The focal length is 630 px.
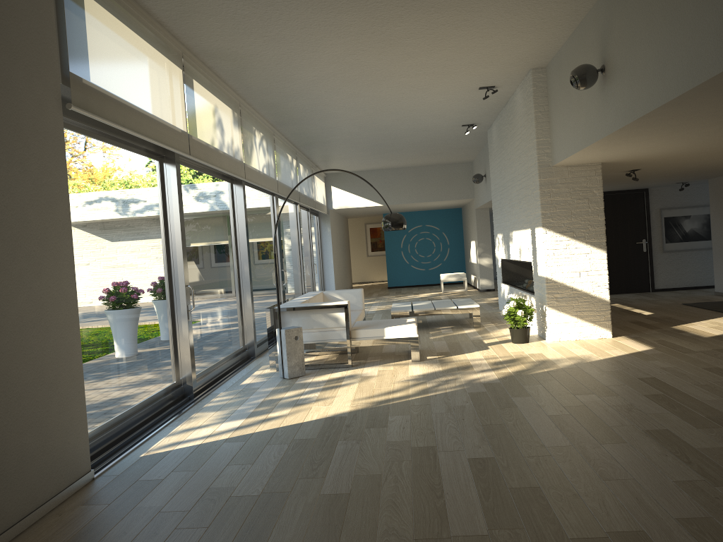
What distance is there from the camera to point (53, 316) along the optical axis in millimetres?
3224

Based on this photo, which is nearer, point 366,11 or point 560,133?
point 366,11

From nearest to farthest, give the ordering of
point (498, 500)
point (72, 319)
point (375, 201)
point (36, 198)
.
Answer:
point (498, 500), point (36, 198), point (72, 319), point (375, 201)

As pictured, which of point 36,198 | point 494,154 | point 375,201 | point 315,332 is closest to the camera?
point 36,198

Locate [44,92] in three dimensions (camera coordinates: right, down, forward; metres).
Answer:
(-1.66, -0.89, 3.29)

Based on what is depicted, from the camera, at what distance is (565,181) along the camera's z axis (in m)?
6.95

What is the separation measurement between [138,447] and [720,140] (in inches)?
221

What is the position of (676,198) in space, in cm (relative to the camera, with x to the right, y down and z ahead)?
(590, -120, 1171)

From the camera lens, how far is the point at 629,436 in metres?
3.58

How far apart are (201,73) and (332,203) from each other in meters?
9.02

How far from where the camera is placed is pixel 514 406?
4.39 m

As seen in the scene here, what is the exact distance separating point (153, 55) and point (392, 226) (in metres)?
3.09

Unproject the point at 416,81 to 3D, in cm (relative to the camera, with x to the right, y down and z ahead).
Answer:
(63, -207, 715)

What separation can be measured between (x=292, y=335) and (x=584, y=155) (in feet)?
11.1

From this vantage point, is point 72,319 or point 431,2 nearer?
point 72,319

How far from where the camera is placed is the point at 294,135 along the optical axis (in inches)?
389

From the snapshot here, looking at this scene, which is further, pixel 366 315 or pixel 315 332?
pixel 366 315

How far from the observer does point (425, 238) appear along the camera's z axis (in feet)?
59.6

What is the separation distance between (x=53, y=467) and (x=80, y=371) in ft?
1.75

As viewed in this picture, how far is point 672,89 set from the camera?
3.81m

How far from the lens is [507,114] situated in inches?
341

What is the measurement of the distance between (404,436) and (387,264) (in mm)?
14431

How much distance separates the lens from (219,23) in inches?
196
